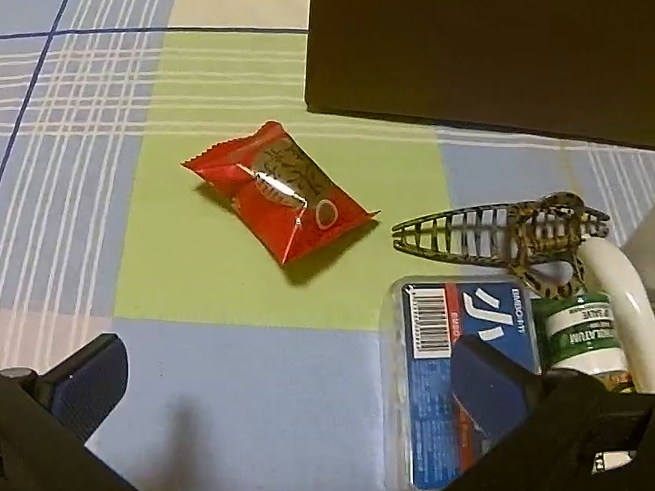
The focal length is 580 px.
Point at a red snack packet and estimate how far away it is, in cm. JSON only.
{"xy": [277, 189], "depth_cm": 23.5}
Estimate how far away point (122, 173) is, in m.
0.267
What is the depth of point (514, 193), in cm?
26.7
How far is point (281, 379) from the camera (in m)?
0.218
